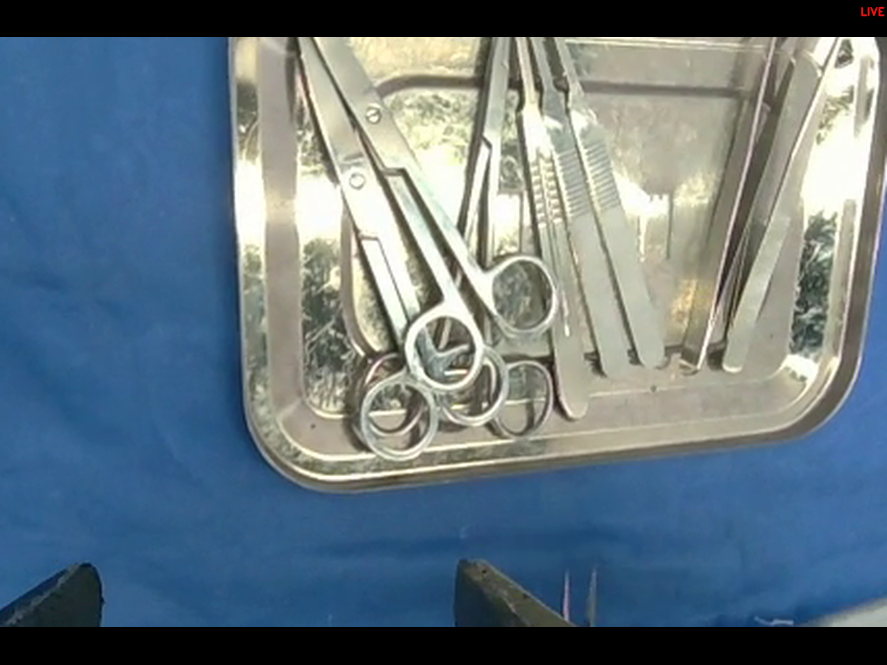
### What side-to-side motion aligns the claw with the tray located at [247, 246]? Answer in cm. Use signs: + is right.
-1.4

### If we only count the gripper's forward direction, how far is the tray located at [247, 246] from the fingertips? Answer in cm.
12.6

